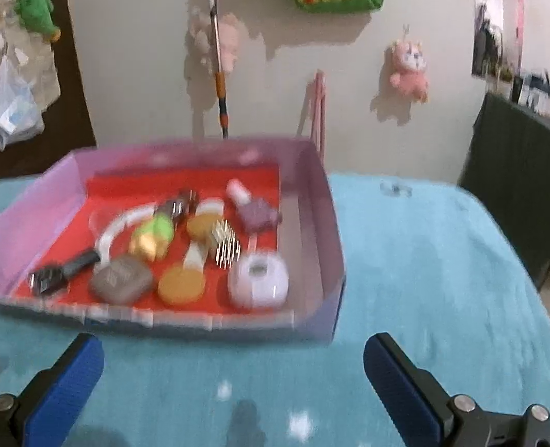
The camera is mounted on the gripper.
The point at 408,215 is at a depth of 34.4 centimeters.
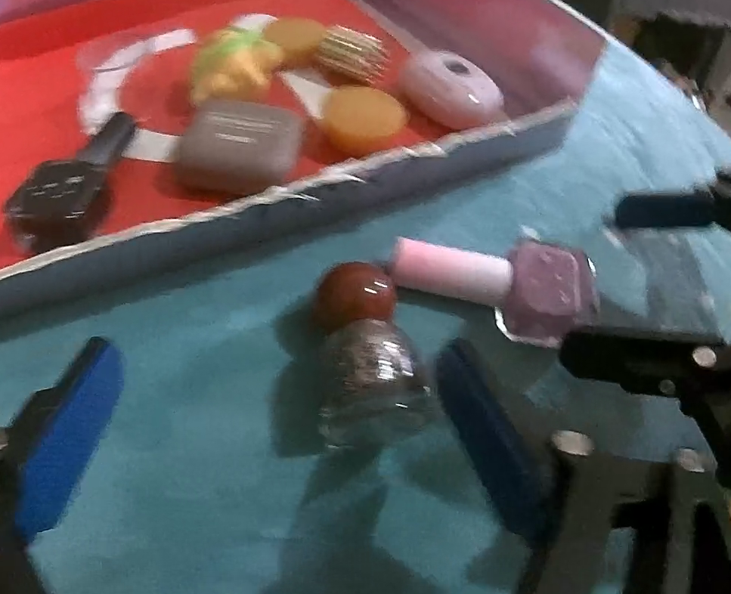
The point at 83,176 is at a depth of 14.1 centimeters.
